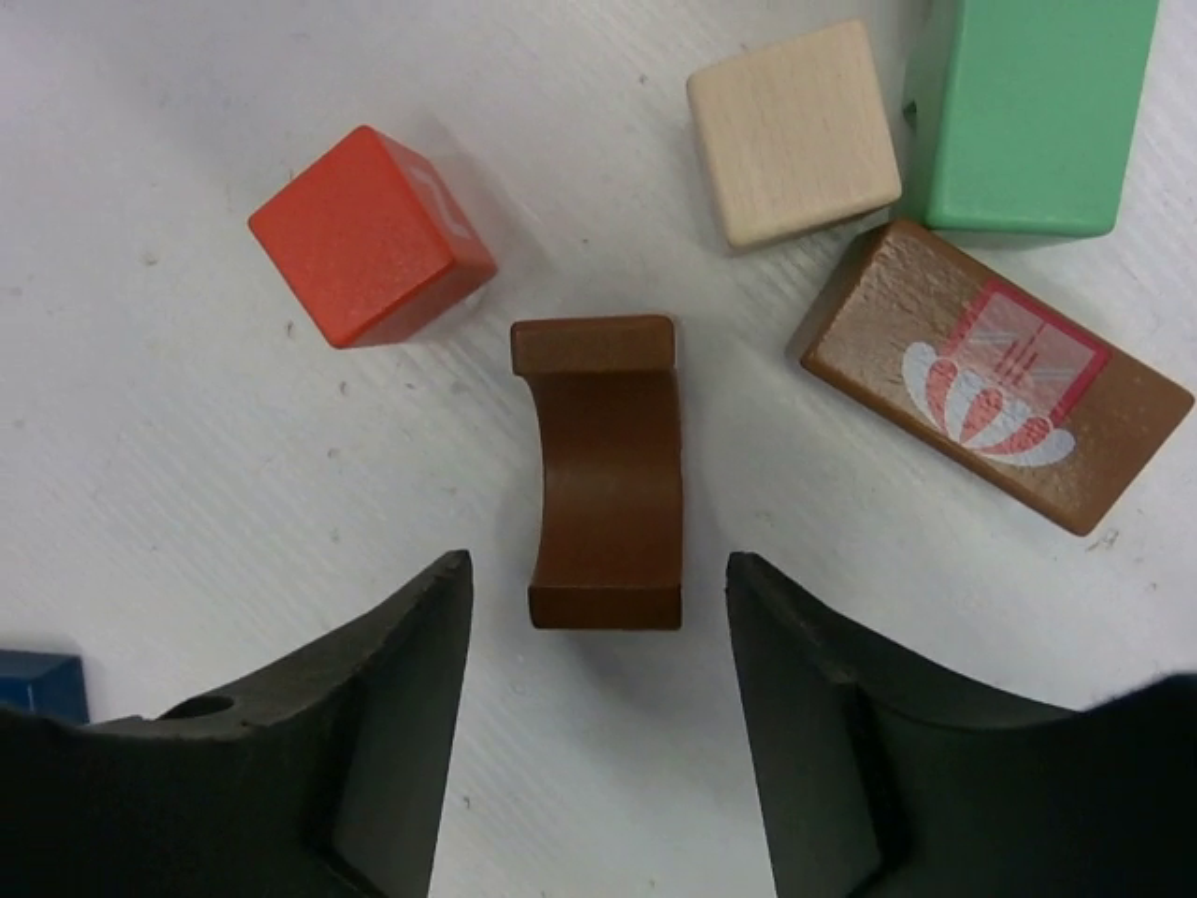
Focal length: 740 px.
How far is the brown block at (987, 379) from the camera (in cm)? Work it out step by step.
True span ≈ 2.8 cm
Edges: (943, 451), (1036, 300)
Span in the image = √((1036 - 943)² + (451 - 300)²) = 177 px
Distance = focal length · true span / span in the image = 740 · 2.8 / 177 = 11.7 cm
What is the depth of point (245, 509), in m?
0.175
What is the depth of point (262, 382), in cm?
16.8
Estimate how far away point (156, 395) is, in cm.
17.2
